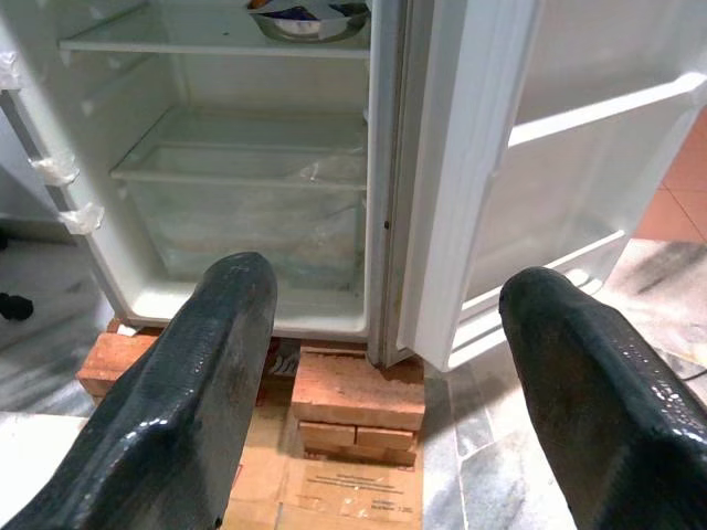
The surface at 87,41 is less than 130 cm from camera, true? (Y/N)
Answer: Y
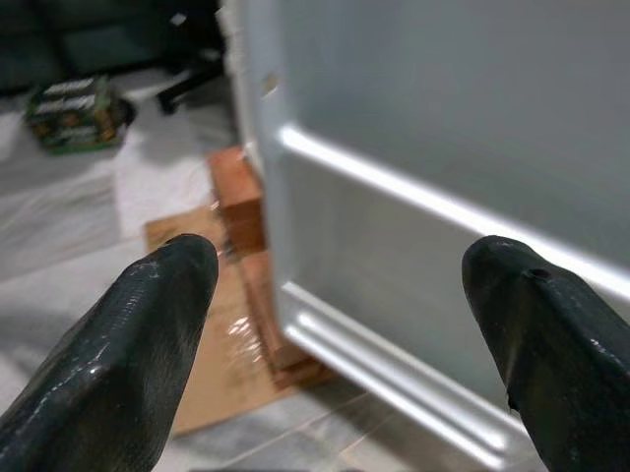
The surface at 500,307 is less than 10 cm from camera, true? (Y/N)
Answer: Y
